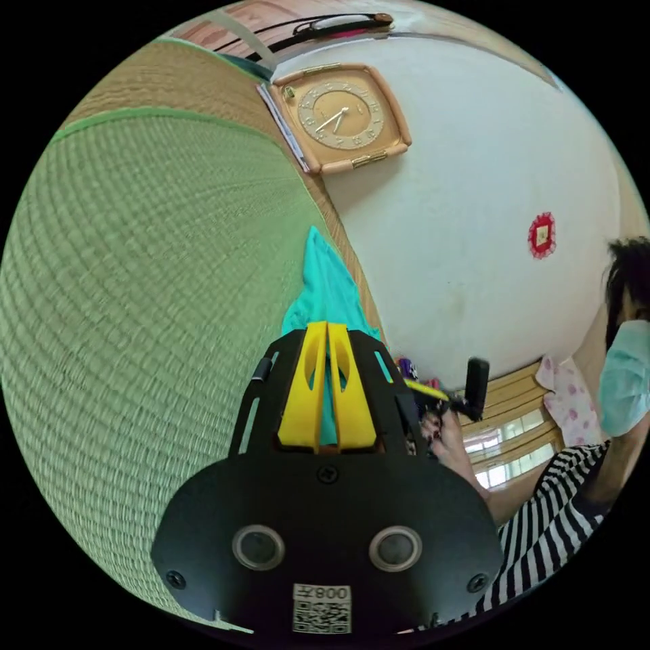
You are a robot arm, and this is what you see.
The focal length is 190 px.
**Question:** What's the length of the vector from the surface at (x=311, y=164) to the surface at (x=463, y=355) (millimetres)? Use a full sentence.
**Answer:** In the real scene, the surface at (x=311, y=164) and the surface at (x=463, y=355) are separated by 1667 mm, point to point.

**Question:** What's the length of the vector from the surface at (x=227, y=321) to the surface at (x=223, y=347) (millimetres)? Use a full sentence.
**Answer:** In the real scene, the surface at (x=227, y=321) and the surface at (x=223, y=347) are separated by 21 mm, point to point.

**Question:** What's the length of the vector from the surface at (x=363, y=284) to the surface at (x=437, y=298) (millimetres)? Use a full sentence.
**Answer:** In the real scene, the surface at (x=363, y=284) and the surface at (x=437, y=298) are separated by 497 mm, point to point.

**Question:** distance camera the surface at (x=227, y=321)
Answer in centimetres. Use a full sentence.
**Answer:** The surface at (x=227, y=321) is at a depth of 13.9 cm.

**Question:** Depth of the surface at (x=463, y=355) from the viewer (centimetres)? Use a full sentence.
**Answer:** From where the picture was taken, the surface at (x=463, y=355) is about 136.2 cm away.

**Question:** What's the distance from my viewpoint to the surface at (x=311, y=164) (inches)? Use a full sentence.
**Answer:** The distance between the lens and the surface at (x=311, y=164) is 17.5 in.

